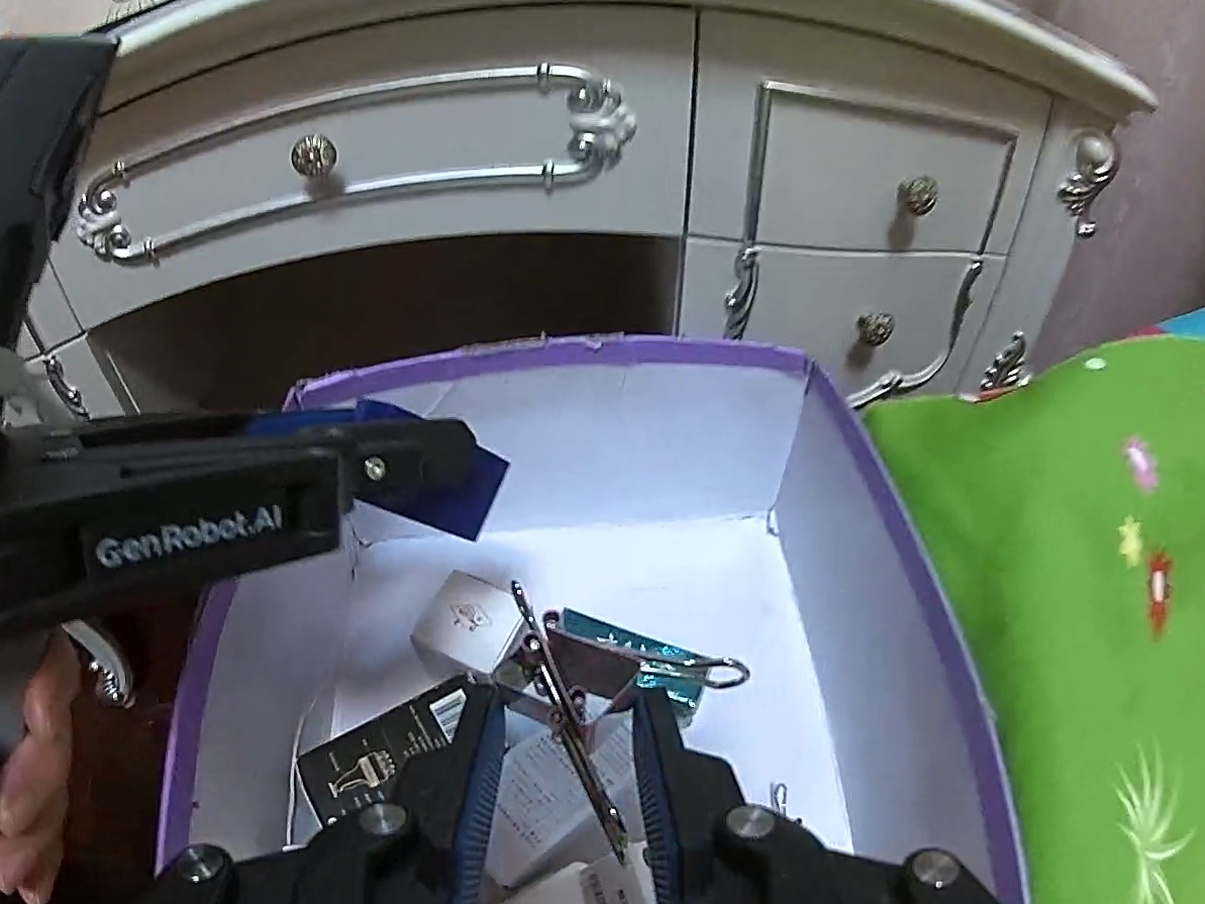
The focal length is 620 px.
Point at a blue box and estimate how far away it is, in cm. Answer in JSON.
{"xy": [475, 497], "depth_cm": 18.2}
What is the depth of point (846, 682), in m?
0.250
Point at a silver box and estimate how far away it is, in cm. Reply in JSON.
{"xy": [465, 618], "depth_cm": 26.6}
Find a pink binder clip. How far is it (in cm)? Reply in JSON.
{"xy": [591, 679], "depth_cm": 13.7}
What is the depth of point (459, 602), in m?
0.272
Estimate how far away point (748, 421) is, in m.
0.293
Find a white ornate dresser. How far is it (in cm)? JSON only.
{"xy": [460, 154], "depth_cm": 31.7}
